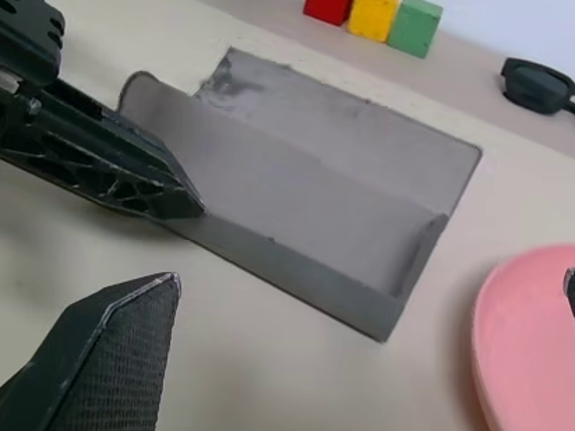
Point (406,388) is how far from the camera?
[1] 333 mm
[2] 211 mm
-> [2]
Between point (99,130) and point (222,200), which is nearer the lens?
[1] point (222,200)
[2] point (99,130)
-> [2]
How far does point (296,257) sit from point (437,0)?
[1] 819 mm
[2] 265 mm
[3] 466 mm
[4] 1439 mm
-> [3]
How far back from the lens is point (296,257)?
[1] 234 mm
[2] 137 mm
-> [1]
